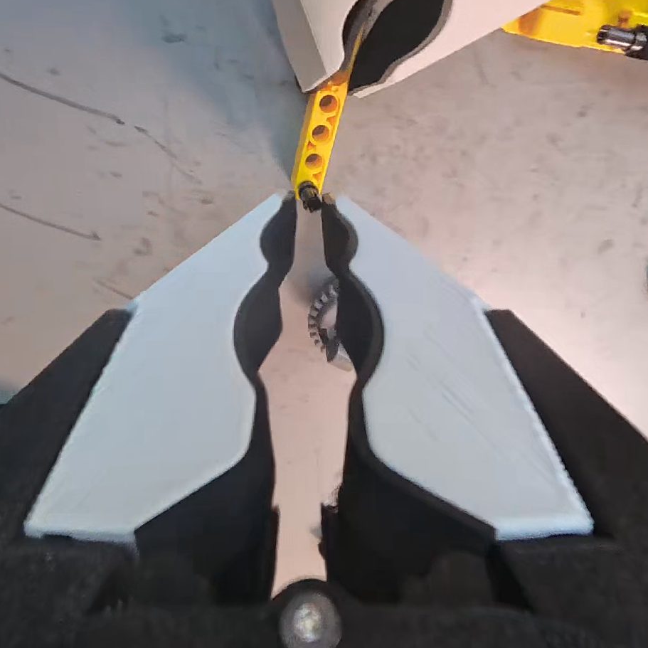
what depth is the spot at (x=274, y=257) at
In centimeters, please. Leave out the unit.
11.5

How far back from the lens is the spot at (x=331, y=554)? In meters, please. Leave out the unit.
0.256

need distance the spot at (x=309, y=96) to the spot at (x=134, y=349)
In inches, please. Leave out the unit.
3.7

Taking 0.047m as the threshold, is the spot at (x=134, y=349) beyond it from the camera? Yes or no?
yes

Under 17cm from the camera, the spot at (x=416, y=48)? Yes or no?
yes

